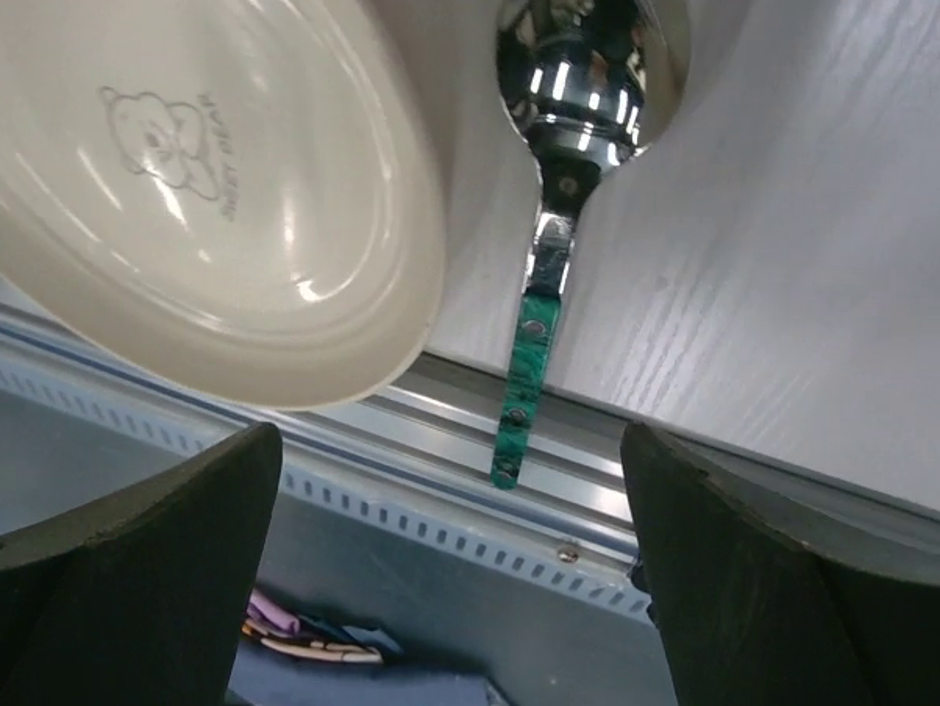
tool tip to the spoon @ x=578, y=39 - 9.0 centimetres
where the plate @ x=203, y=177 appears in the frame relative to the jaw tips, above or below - above
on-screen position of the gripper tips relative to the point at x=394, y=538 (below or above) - above
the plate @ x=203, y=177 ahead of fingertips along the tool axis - 9.7 centimetres
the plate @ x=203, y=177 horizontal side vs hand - left
